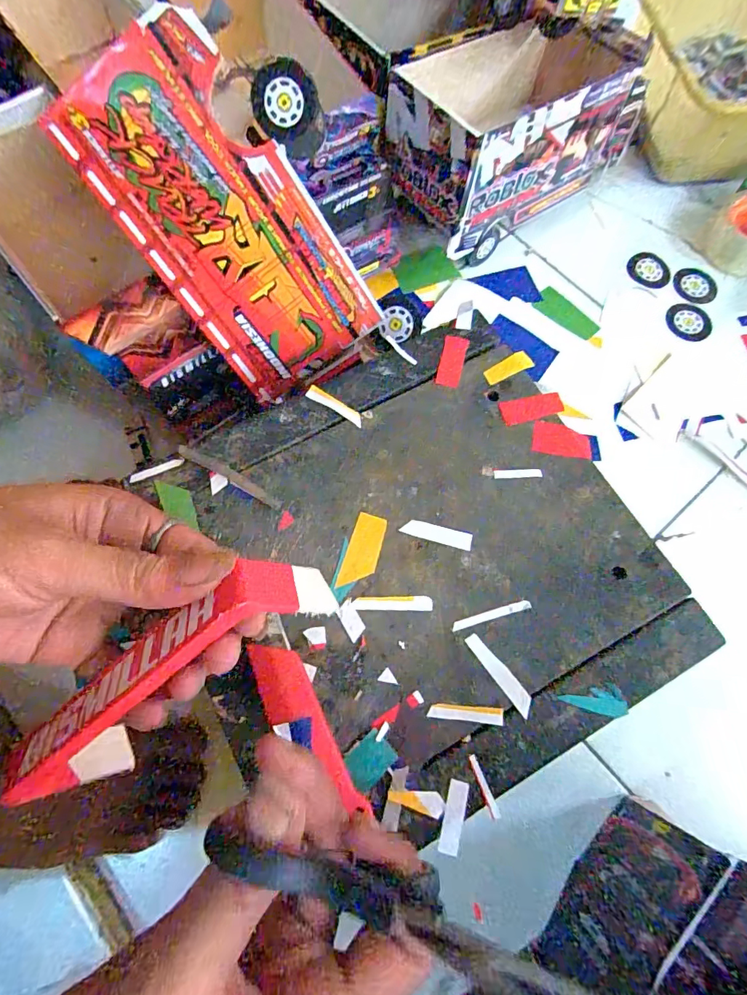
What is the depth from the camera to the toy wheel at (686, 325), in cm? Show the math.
Edges: (666, 322), (711, 322)
Physical size across the line of sight ≈ 5.8 cm
Size in the image = 711 − 666 = 45 px
Focal length ≈ 470 px
Depth = focal length × physical size / size in the image = 470 × 5.8 / 45 = 60.6 cm
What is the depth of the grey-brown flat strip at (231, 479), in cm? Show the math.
Edges: (178, 447), (281, 505)
Physical size across the line of sight ≈ 7.7 cm
Size in the image = √((281 − 178)² + (505 − 447)²) = 118 px
Depth = focal length × physical size / size in the image = 470 × 7.7 / 118 = 30.7 cm
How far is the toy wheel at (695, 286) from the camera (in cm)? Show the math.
Edges: (673, 286), (717, 286)
Physical size across the line of sight ≈ 5.7 cm
Size in the image = 717 − 673 = 44 px
Depth = focal length × physical size / size in the image = 470 × 5.7 / 44 = 60.9 cm
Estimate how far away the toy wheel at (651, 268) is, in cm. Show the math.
Edges: (626, 270), (670, 270)
Physical size across the line of sight ≈ 5.7 cm
Size in the image = 670 − 626 = 44 px
Depth = focal length × physical size / size in the image = 470 × 5.7 / 44 = 60.9 cm
